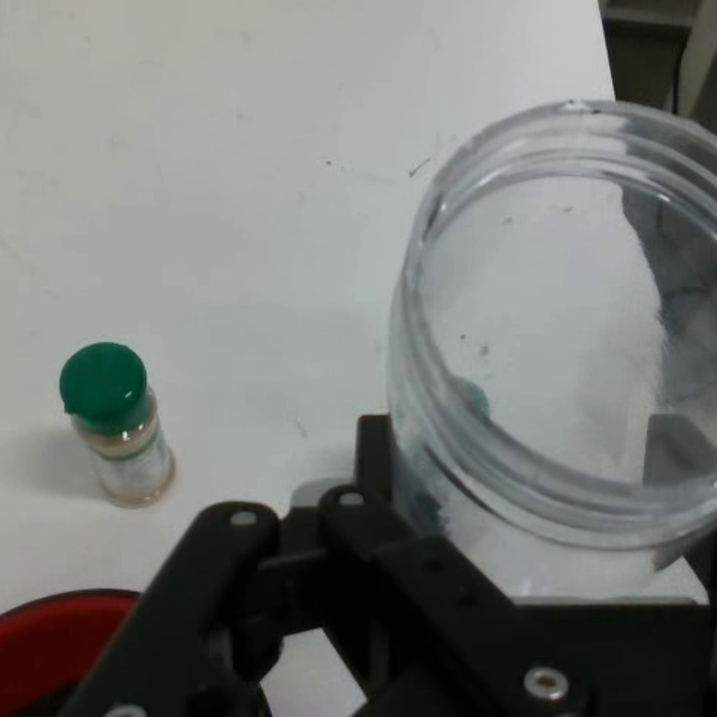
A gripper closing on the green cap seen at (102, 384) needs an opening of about 3 centimetres.
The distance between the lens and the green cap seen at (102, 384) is 39 centimetres.
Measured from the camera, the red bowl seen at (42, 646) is 38 centimetres away.
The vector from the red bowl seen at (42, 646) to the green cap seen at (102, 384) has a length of 11 centimetres.
